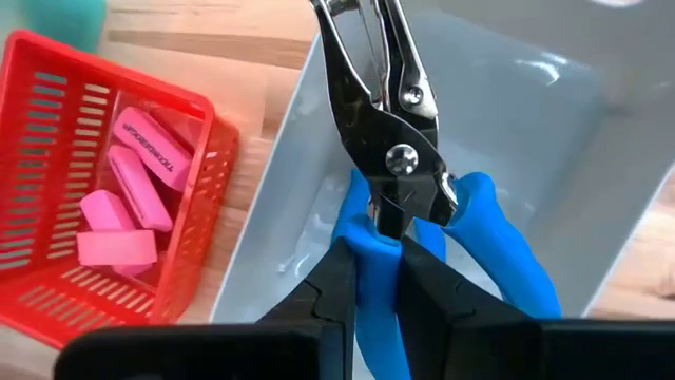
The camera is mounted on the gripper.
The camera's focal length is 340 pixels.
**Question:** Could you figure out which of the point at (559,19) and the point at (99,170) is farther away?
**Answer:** the point at (99,170)

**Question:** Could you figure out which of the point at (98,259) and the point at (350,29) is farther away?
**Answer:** the point at (98,259)

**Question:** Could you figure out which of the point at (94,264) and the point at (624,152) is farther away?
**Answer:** the point at (94,264)

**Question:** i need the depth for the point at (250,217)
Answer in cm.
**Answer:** 12.8 centimeters

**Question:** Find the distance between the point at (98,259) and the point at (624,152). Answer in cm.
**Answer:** 28.9 centimeters

